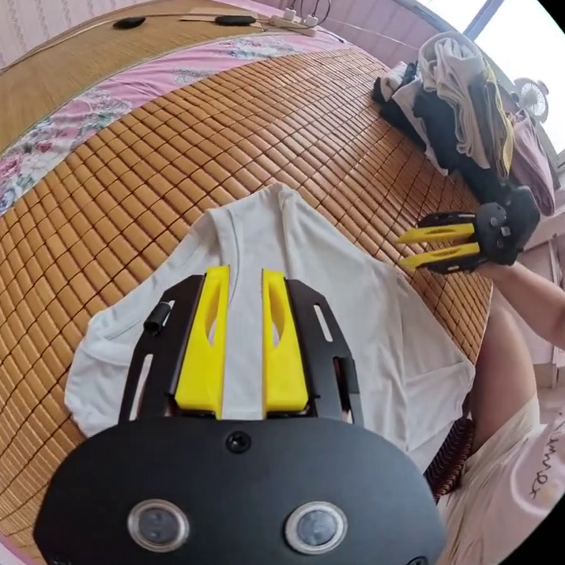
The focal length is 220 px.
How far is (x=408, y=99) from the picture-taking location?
1.360 feet

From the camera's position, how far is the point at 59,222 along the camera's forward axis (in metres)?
0.210

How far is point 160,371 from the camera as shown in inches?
2.50

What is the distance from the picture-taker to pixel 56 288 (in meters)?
0.195

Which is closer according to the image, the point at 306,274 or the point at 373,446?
the point at 373,446

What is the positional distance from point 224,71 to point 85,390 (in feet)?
2.220

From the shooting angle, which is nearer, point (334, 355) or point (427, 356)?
point (334, 355)

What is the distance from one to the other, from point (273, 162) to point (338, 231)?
0.157m

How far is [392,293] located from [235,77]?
569 millimetres

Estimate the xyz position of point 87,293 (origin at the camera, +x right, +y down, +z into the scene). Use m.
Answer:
(-0.244, 0.019, 0.211)

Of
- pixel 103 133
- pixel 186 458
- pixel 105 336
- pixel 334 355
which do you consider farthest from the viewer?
pixel 103 133

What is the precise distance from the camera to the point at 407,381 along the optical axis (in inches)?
12.28

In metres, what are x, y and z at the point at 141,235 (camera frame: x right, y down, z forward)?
(-0.183, -0.061, 0.250)

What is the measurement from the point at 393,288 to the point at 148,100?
0.577m

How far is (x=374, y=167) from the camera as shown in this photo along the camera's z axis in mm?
420

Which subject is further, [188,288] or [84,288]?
[84,288]

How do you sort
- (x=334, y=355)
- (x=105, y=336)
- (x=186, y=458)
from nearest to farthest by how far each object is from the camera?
(x=186, y=458) < (x=334, y=355) < (x=105, y=336)

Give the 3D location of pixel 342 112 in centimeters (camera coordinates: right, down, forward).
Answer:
(16.5, -41.3, 44.7)

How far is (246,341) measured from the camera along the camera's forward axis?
262 millimetres

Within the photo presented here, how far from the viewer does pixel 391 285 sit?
1.124ft

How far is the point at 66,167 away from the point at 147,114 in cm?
17.9

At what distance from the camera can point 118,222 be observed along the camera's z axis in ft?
0.794

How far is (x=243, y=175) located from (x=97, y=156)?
258 millimetres
